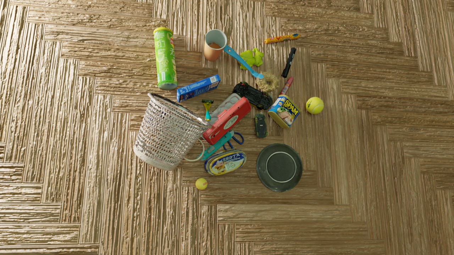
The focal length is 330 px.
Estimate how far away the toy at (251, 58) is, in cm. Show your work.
Opposite edges: (239, 55), (264, 55)
Real size ≈ 9.3 cm
Size in the image = 264 − 239 = 25 px
Depth = focal length × real size / size in the image = 330 × 9.3 / 25 = 122.8 cm
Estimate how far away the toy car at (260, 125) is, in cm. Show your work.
Opposite edges: (259, 113), (262, 138)
Real size ≈ 9.1 cm
Size in the image = √((262 − 259)² + (138 − 113)²) = 25 px
Depth = focal length × real size / size in the image = 330 × 9.1 / 25 = 120.1 cm
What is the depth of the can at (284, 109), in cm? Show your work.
Opposite edges: (292, 101), (276, 122)
Real size ≈ 9.9 cm
Size in the image = √((292 − 276)² + (122 − 101)²) = 26 px
Depth = focal length × real size / size in the image = 330 × 9.9 / 26 = 125.7 cm
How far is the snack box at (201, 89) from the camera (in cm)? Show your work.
Opposite edges: (176, 96), (220, 80)
Real size ≈ 16.6 cm
Size in the image = √((220 − 176)² + (96 − 80)²) = 47 px
Depth = focal length × real size / size in the image = 330 × 16.6 / 47 = 116.6 cm
